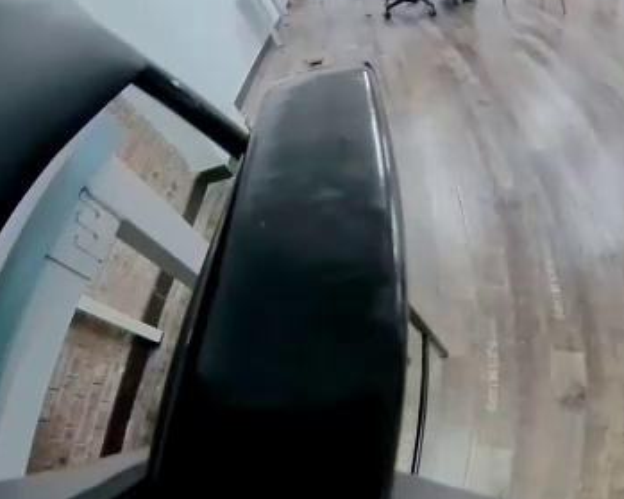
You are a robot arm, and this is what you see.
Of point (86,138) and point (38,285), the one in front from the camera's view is point (38,285).
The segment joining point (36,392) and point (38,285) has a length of 89 mm.
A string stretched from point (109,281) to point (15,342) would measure 891 mm.
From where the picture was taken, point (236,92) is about 2034 mm away.
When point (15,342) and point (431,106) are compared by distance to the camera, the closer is point (15,342).
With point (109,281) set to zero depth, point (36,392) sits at -707 mm.
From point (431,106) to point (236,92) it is 1461 mm.
